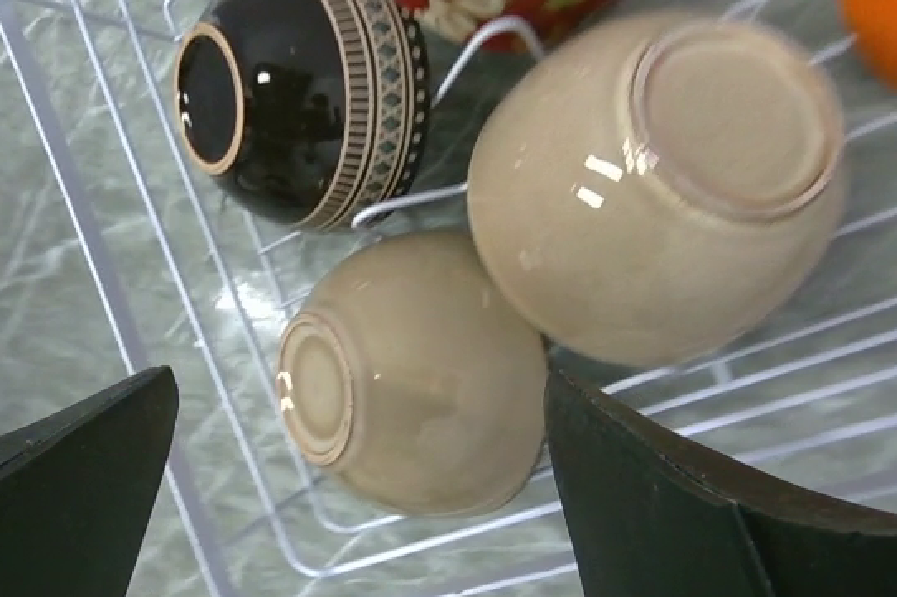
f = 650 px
State whether the fingertips appear to the right or left of the smooth tan bowl located at (412, 374) in the image.
Left
If the gripper moves 8 cm forward, will its fingertips overshoot the black patterned bowl located at (303, 71)?
Nope
Considering only horizontal position, should the black patterned bowl located at (303, 71) be moved right or left to be centred in the frame?
Right
